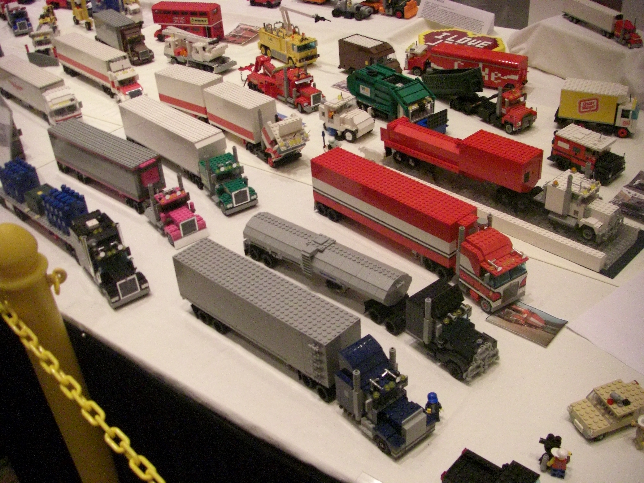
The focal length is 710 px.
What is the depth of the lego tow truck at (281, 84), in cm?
172.2
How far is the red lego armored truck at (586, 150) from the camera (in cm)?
133.4
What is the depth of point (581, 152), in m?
1.299
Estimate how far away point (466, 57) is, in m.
1.718
